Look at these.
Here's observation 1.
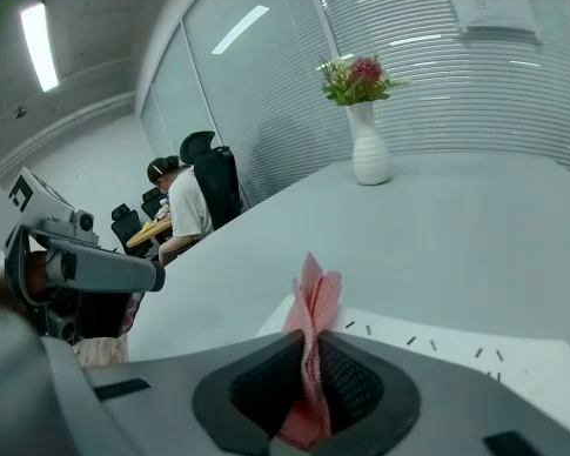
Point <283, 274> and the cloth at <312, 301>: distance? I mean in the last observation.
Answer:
13.8 cm
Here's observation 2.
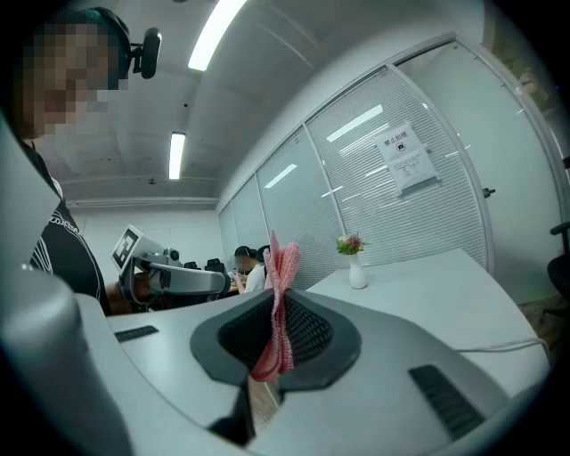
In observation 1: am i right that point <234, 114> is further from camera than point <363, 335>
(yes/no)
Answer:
yes
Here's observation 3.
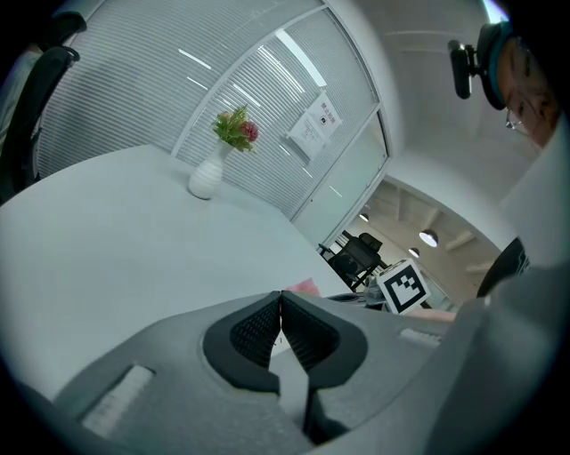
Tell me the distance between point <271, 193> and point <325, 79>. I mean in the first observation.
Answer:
114.7 cm
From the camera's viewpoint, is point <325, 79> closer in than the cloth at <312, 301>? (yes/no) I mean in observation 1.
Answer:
no
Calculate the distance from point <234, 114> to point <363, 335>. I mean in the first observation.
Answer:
160.0 cm
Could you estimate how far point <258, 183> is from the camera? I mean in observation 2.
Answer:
229.4 cm
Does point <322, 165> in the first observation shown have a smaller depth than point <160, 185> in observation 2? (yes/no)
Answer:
yes
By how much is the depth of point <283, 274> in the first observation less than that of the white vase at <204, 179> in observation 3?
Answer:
15.2 cm
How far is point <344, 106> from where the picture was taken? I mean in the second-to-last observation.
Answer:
108.2 cm
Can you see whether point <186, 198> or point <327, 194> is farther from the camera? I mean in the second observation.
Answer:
point <186, 198>
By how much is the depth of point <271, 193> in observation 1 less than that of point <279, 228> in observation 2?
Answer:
49.1 cm
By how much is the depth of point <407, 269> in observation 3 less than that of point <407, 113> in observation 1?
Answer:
44.4 cm
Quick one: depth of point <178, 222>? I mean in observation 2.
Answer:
333.8 cm
